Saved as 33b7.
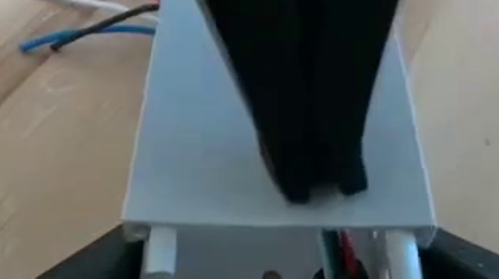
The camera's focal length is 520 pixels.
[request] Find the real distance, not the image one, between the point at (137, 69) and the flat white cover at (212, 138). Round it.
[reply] As the crow flies, the point at (137, 69) to the flat white cover at (212, 138) is 9 cm.
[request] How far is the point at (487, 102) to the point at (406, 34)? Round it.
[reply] The distance separating the point at (487, 102) and the point at (406, 34) is roughly 4 cm.
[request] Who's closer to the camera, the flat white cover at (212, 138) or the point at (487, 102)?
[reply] The nearer to the camera, of the flat white cover at (212, 138) and the point at (487, 102), is the flat white cover at (212, 138).
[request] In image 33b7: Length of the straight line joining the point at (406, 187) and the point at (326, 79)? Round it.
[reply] From the point at (406, 187) to the point at (326, 79) it is 3 cm.
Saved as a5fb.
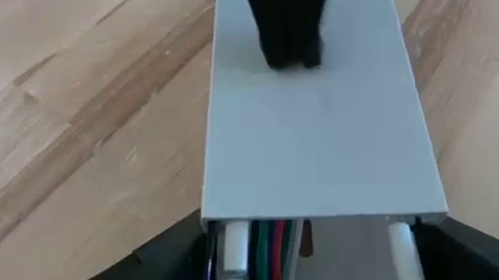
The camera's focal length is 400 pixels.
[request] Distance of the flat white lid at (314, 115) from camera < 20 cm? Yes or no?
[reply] Yes.
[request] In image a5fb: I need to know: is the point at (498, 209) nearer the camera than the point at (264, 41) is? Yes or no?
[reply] No.
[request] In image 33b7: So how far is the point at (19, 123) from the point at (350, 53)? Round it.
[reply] Between the point at (19, 123) and the point at (350, 53), the distance is 13 cm.
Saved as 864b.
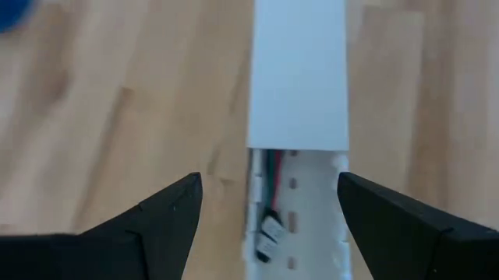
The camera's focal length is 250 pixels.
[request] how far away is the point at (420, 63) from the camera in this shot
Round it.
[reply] Judging by eye, the point at (420, 63) is 18 cm from the camera.
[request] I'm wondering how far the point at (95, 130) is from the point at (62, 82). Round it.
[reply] Measured point to point, the point at (62, 82) and the point at (95, 130) are 5 cm apart.
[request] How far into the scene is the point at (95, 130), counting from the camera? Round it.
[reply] The range from the camera to the point at (95, 130) is 20 cm.
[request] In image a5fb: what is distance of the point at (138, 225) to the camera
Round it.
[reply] The photo places the point at (138, 225) at a depth of 14 cm.
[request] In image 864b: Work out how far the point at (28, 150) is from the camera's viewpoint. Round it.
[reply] Judging by eye, the point at (28, 150) is 20 cm from the camera.
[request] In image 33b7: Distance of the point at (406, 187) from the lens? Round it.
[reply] Looking through the camera, the point at (406, 187) is about 9 cm away.
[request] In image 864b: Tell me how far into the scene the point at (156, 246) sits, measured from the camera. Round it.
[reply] Along the camera's viewing axis, the point at (156, 246) is 7 cm out.
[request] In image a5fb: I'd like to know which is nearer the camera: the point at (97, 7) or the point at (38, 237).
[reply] Between the point at (38, 237) and the point at (97, 7), the nearer to the camera turns out to be the point at (38, 237).
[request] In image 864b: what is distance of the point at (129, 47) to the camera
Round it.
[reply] The camera's distance to the point at (129, 47) comes out to 21 cm.
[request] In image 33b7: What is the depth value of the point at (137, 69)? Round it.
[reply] The point at (137, 69) sits 18 cm from the camera.
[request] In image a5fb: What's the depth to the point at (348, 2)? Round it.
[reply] The estimated depth of the point at (348, 2) from the camera is 11 cm.
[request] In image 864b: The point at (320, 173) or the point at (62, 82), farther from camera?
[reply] Comparing the point at (320, 173) with the point at (62, 82), the object at greater depth is the point at (62, 82).
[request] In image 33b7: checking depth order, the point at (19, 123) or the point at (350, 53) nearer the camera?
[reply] Comparing the point at (19, 123) with the point at (350, 53), the nearer to the camera is the point at (350, 53).
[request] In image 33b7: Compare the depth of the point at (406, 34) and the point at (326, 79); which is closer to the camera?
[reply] Out of the point at (406, 34) and the point at (326, 79), closest to the camera is the point at (326, 79).
